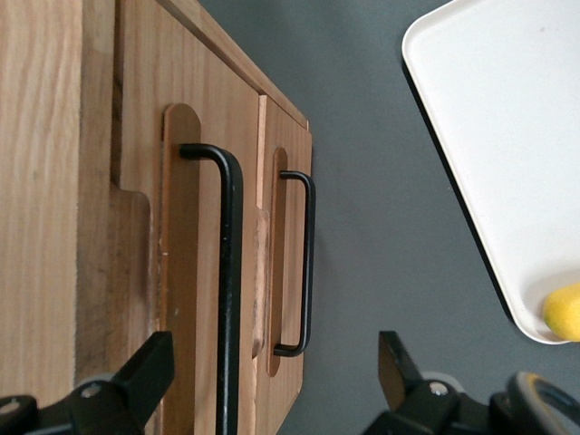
<question>Does the end effector need a leftward or rightward shift to align with the yellow lemon?</question>
<answer>Right.</answer>
<question>How far ahead of your fingertips is the thin black handle seen at (x=286, y=351), counting only the way the gripper faces?</question>
<answer>Approx. 15.1 cm.</answer>
<question>Is the closest approach of the TCP's axis to the thin black handle seen at (x=286, y=351) within 5 cm? (Y/N)</question>
<answer>N.</answer>
<question>How far forward is the yellow lemon, measured from the fingertips along where the gripper points?</question>
<answer>Approx. 17.4 cm.</answer>
